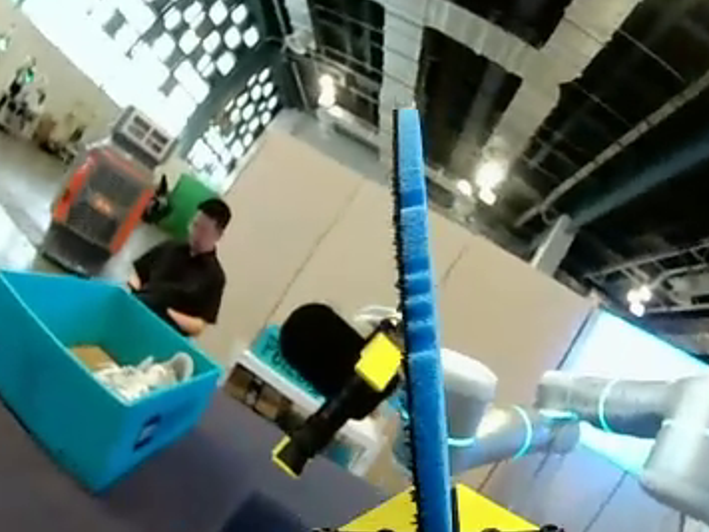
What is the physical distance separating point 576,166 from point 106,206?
18.805 ft

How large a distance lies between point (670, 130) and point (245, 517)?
5062 millimetres

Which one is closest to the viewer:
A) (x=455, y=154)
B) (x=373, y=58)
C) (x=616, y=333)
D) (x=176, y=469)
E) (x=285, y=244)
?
(x=176, y=469)

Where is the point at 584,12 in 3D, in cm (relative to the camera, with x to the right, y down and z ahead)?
(176.7, -225.8, 272.2)

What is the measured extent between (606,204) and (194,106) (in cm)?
668.9

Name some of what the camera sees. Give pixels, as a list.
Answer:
- insole (413, 297)

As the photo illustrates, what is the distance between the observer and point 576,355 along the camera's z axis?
6.594 feet

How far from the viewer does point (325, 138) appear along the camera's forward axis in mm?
8040

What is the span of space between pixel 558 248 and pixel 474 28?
11.910ft

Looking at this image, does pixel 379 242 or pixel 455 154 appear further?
pixel 455 154

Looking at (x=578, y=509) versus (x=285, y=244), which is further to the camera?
(x=285, y=244)

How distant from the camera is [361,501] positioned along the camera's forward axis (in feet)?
2.824

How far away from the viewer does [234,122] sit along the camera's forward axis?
7447 millimetres

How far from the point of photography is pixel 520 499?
6.313 feet

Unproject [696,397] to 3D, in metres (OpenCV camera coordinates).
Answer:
(0.396, 0.145, 0.355)

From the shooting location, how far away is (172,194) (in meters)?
6.473

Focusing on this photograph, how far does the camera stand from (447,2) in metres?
3.880

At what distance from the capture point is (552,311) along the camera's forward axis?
2.121m
